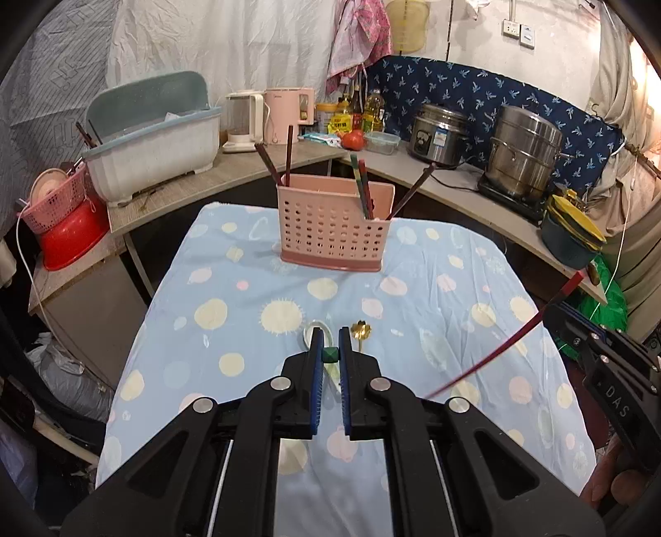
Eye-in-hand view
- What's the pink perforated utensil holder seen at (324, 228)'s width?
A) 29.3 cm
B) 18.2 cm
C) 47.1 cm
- B)
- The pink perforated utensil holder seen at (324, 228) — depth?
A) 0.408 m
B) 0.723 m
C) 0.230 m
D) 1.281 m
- A)
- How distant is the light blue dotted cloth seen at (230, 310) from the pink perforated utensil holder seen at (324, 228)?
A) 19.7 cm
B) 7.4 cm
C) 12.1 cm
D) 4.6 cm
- A)
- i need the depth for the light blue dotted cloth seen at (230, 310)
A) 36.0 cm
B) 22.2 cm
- A)
